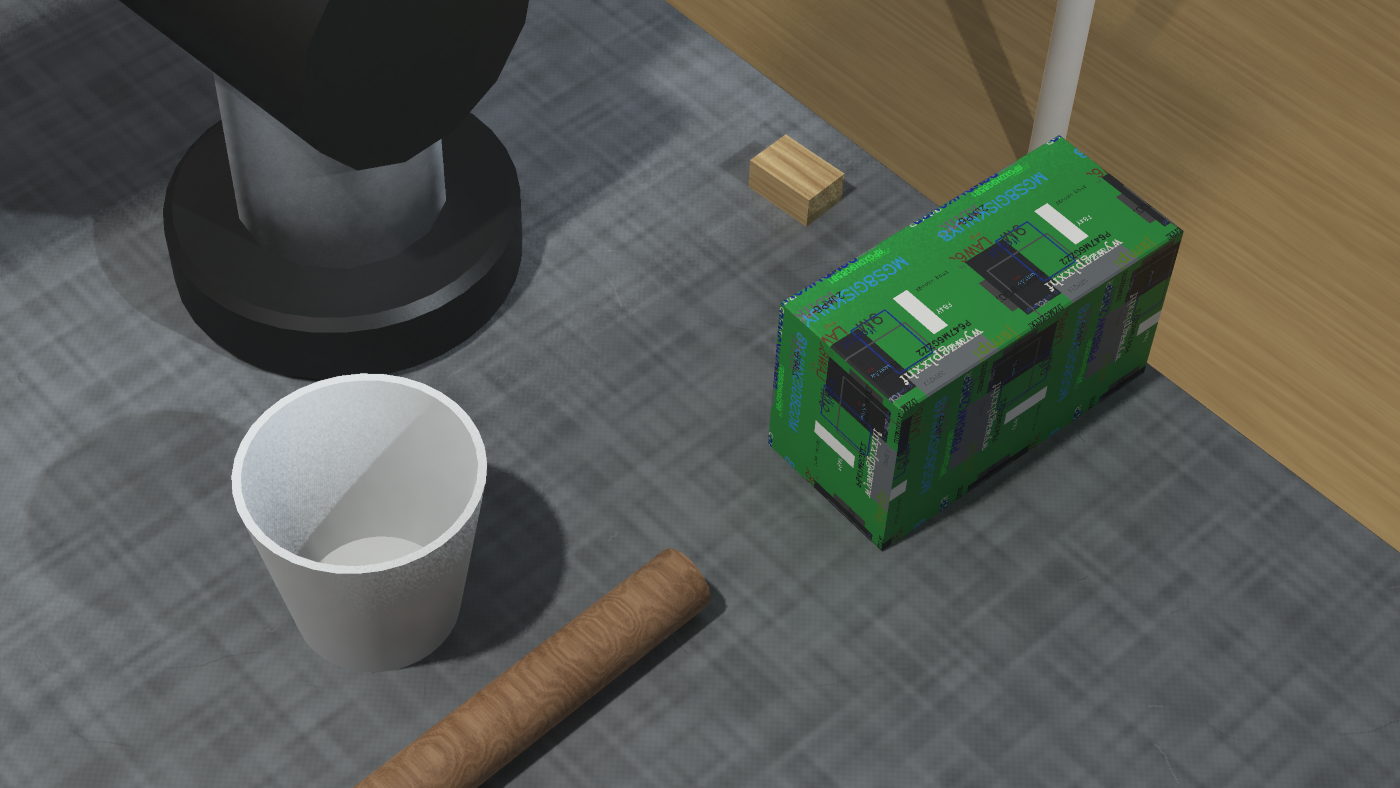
depth check: the box at <968, 338> vs the block at <796, 180>, which is farther
a. the box b. the block
-> b
Pixel <346, 266> — depth?
a. 594 mm b. 855 mm
-> b
Give the depth of the cup at <361, 507> relative to the camera.
a. 803 mm b. 560 mm
-> a
How far does the camera sit from pixel <998, 25>?
a. 457 mm b. 218 mm c. 958 mm d. 2008 mm
-> d
Give the 3D distance separating the box at <968, 338> and the cup at <361, 507>.
a. 223 mm b. 132 mm c. 78 mm
-> a
